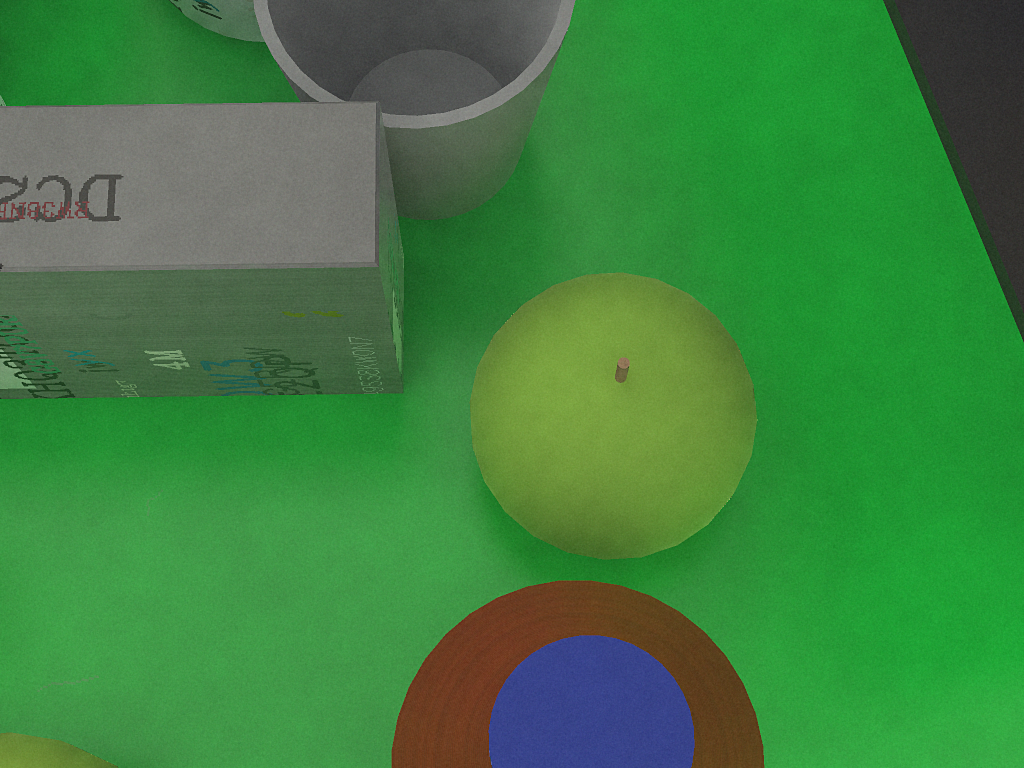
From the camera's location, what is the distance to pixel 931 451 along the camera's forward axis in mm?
431

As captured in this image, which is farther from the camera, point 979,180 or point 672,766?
point 979,180

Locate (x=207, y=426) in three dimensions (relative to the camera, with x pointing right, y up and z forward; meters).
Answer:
(-0.076, -0.011, 0.432)

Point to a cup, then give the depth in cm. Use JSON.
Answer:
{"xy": [426, 79], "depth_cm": 45.6}

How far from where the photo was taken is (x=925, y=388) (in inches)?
17.16

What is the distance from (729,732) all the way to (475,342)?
0.558 feet

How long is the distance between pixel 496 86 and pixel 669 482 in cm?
13.3

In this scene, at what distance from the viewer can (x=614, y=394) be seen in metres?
0.371

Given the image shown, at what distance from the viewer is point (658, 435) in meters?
0.371

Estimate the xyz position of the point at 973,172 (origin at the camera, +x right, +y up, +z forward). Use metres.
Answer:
(0.118, 0.054, 0.445)

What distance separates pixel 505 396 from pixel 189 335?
0.072 metres

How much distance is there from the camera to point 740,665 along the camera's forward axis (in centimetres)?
41.5

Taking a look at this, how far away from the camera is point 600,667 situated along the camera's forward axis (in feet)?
0.840

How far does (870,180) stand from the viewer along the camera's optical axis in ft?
1.483

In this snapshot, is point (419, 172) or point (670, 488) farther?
point (419, 172)

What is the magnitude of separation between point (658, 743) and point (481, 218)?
0.720 feet

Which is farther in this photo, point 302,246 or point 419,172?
point 419,172

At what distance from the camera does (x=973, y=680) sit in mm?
415
